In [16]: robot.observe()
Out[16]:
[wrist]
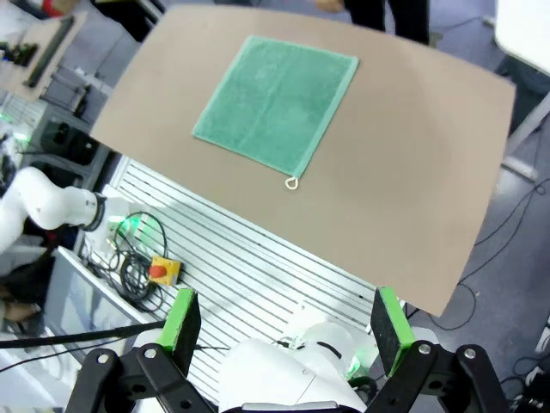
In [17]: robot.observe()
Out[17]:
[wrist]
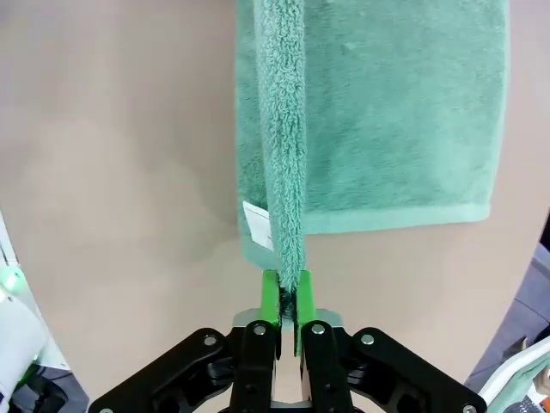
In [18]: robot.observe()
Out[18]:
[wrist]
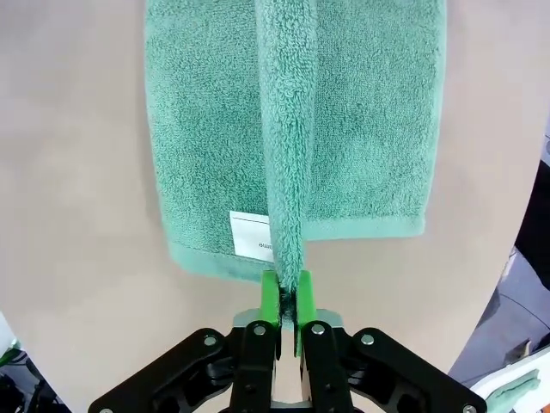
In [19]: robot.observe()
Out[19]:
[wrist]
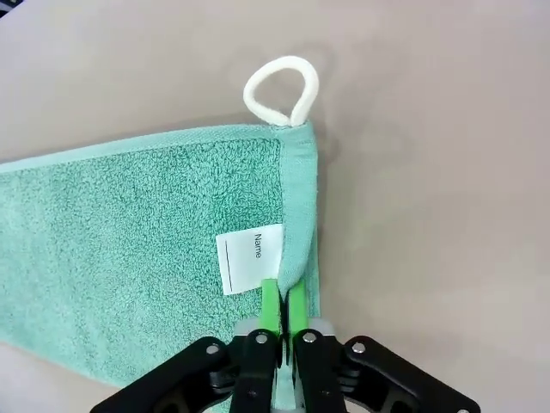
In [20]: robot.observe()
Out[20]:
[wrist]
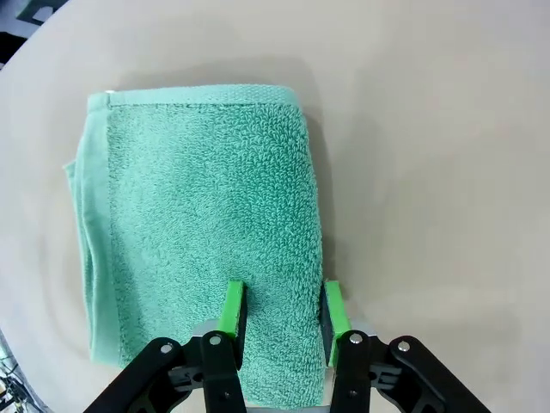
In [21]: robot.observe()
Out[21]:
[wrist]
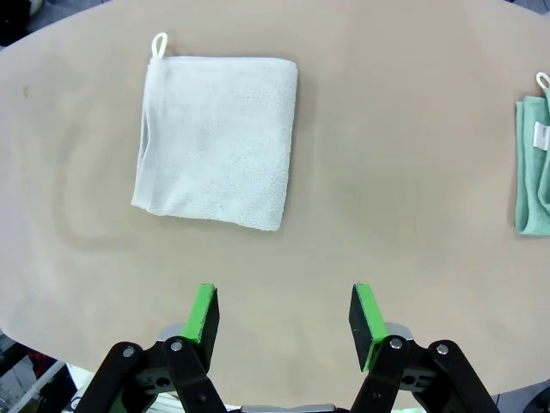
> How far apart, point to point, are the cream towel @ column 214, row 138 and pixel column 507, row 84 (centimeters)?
36.0 centimeters
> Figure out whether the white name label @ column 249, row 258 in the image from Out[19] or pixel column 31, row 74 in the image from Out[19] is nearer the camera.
The white name label @ column 249, row 258 in the image from Out[19]
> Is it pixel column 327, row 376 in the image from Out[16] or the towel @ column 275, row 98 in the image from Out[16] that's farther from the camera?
The towel @ column 275, row 98 in the image from Out[16]
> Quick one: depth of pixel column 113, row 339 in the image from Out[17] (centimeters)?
26.8 centimeters
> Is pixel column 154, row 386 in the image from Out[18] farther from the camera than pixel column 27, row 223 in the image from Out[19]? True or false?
False
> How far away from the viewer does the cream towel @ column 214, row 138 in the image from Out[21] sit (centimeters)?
33.6 centimeters
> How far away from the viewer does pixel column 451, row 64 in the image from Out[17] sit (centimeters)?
20.2 centimeters
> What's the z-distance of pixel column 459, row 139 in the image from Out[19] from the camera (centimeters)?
13.0 centimeters
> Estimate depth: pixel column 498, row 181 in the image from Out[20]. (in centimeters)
11.9 centimeters
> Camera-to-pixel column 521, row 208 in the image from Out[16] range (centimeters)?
125.5 centimeters
